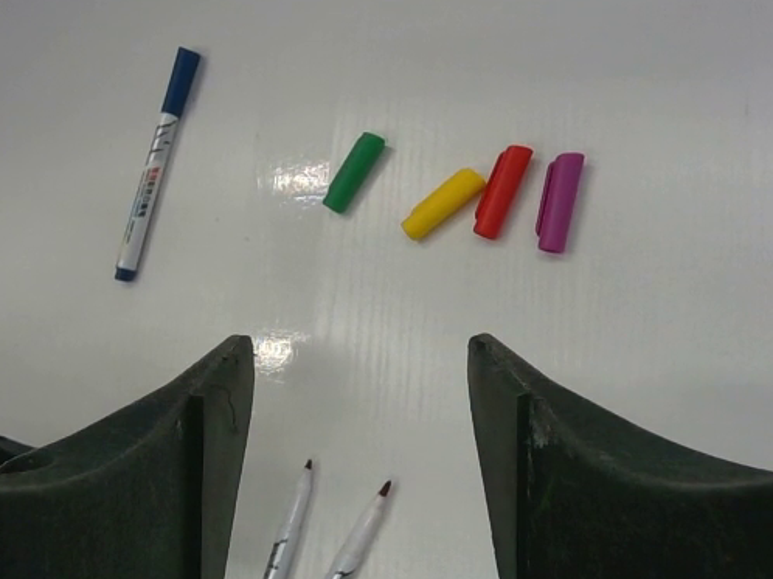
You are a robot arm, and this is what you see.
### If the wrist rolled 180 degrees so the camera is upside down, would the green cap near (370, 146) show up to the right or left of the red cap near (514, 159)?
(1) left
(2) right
(2) right

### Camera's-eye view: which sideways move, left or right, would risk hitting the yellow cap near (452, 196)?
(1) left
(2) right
(2) right

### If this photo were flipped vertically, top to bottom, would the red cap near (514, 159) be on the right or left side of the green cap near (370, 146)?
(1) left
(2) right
(2) right

